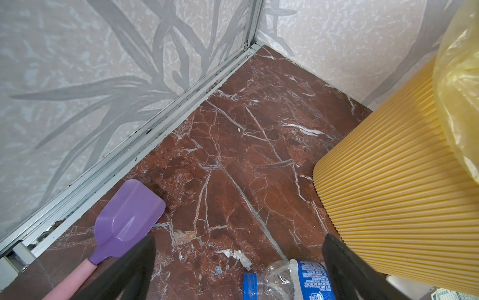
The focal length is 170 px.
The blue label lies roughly 19 cm from the fingertips.
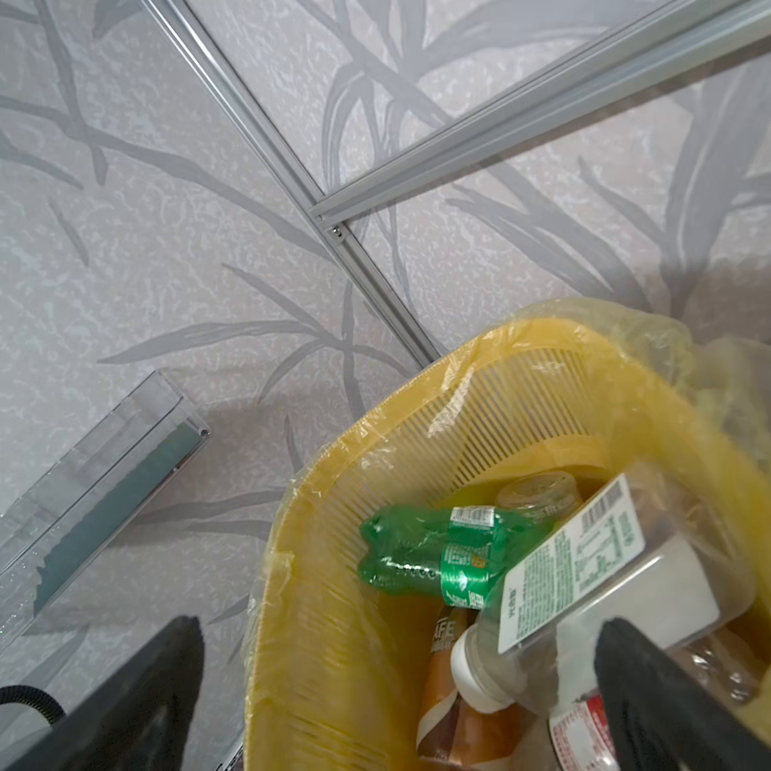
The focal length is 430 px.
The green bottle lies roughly 21 cm from the fingertips.
